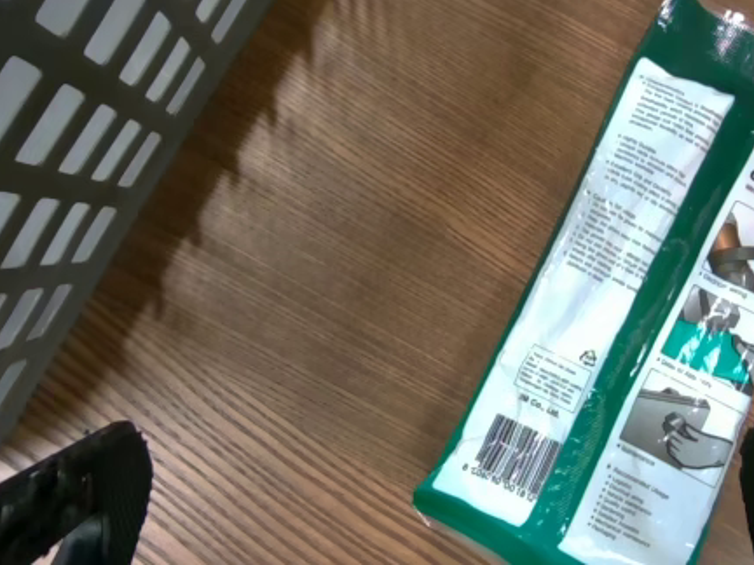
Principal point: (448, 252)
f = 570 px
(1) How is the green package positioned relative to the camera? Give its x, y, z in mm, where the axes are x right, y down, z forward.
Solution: (61, 108, 270)
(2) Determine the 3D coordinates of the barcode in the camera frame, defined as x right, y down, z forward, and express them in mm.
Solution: (33, 96, 268)
